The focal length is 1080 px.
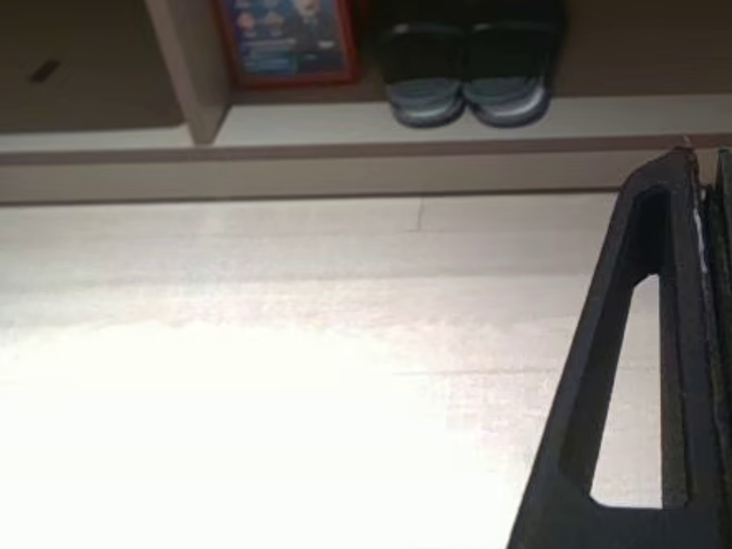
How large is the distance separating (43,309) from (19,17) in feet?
1.532

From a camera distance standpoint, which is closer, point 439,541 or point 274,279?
point 439,541

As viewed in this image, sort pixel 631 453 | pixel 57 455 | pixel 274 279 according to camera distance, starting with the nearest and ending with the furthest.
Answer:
pixel 631 453 → pixel 57 455 → pixel 274 279

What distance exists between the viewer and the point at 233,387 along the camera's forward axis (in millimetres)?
1033

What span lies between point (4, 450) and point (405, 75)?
1.724 ft

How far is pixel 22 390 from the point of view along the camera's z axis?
1.076 metres

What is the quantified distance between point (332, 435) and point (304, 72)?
443mm

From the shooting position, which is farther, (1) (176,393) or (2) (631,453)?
(1) (176,393)

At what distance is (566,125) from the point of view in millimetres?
1125

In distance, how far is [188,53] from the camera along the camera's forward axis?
44.39 inches

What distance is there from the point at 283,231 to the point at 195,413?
0.241 m

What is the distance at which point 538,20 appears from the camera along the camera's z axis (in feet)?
3.974

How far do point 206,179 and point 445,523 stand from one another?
0.501 metres

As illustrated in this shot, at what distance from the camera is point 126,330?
43.56 inches

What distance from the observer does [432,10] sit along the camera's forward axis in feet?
4.114

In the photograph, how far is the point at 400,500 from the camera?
0.911 meters

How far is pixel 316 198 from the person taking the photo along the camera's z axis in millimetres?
1205

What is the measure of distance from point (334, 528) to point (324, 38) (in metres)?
0.542

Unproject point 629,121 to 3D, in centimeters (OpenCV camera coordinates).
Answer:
(28.0, -16.3, 111.2)

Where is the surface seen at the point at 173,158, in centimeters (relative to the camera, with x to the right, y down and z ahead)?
(-19.2, -12.4, 120.1)

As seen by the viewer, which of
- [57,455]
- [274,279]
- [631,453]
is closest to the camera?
[631,453]

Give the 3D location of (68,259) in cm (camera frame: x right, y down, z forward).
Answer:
(-29.2, -1.8, 119.7)
